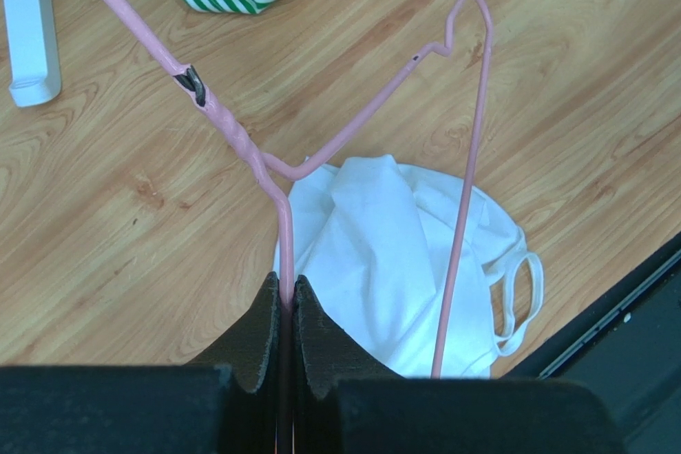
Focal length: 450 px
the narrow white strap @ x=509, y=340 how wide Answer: 2.9 centimetres.
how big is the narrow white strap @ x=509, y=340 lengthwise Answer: 7.8 centimetres.
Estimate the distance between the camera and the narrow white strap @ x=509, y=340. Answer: 33.4 centimetres.
